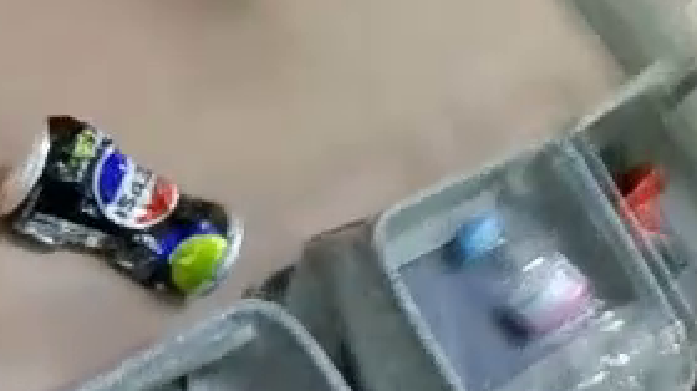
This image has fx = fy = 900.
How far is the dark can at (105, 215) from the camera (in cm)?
49.1
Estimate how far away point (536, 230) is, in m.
0.708
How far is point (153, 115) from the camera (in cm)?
58.5
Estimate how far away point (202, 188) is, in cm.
57.8
